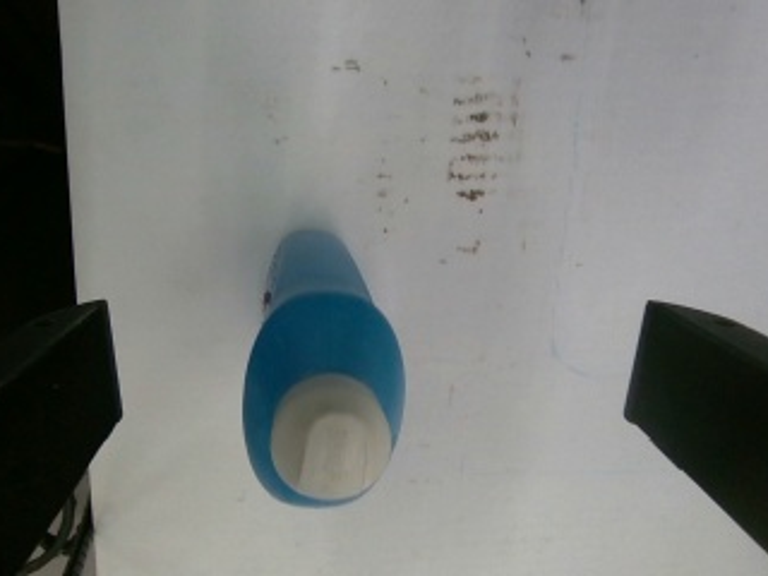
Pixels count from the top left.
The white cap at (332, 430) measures 3.1 cm across.
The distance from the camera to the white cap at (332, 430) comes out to 13.0 cm.
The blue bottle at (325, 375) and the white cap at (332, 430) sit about 2.0 cm from each other.
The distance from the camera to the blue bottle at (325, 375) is 14.6 cm.
